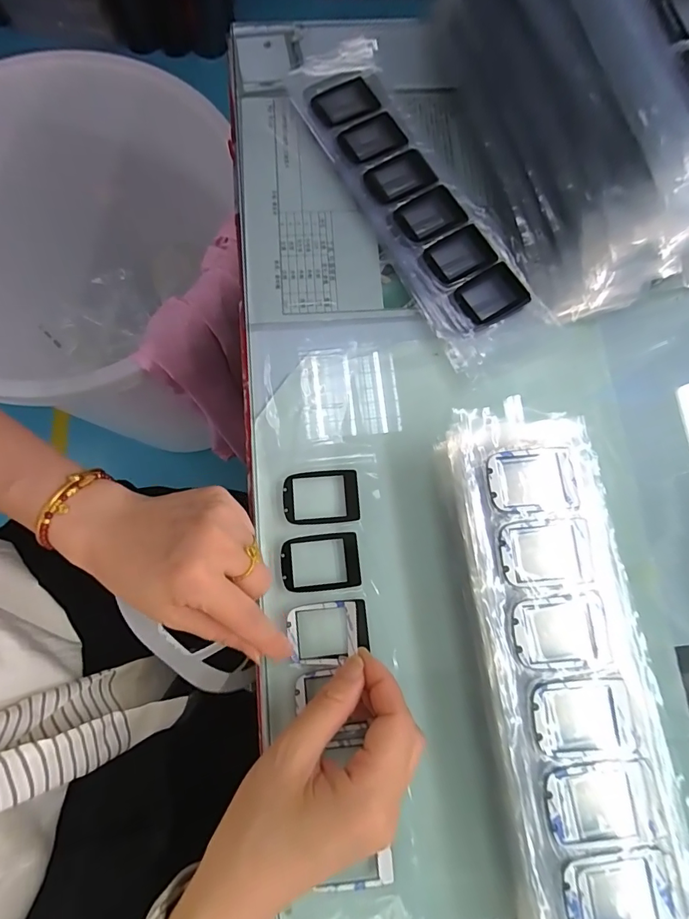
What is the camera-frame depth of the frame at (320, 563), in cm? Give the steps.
Edges: (280, 562), (359, 562)
Actual span across the view: about 5.3 cm
Apparent span = 359 - 280 = 79 px
Focal length: about 430 px
Depth = focal length * actual span / apparent span = 430 * 5.3 / 79 = 28.8 cm
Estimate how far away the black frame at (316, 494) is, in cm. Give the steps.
Edges: (282, 498), (359, 498)
Actual span across the view: about 5.3 cm
Apparent span = 359 - 282 = 77 px
Depth = focal length * actual span / apparent span = 430 * 5.3 / 77 = 29.6 cm
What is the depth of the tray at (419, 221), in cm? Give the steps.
Edges: (341, 42), (529, 346)
Actual span across the view: about 28.3 cm
Apparent span = sqrt((529 - 341)^2 + (346 - 42)^2) = 357 px
Depth = focal length * actual span / apparent span = 430 * 28.3 / 357 = 34.1 cm
